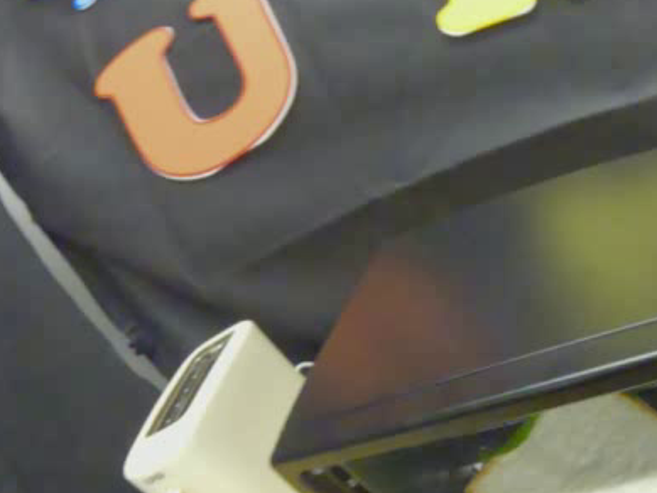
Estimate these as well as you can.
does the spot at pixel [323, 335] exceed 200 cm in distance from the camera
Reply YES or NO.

NO

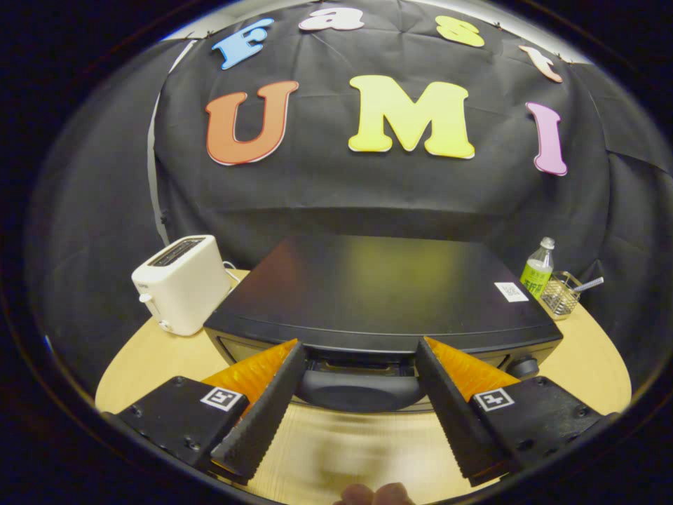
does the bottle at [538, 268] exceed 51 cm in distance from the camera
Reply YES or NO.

NO

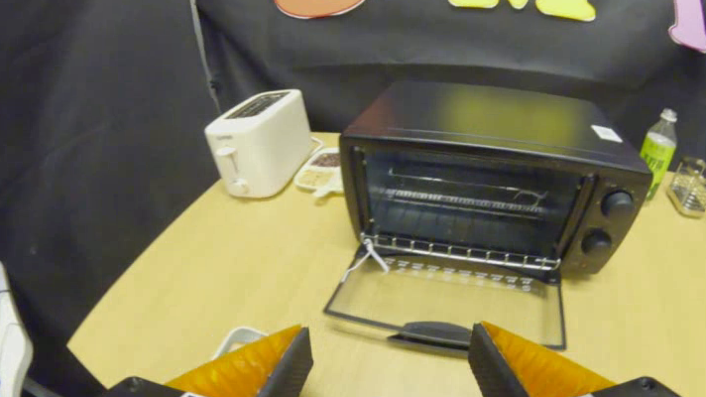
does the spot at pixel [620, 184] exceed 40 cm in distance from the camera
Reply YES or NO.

NO

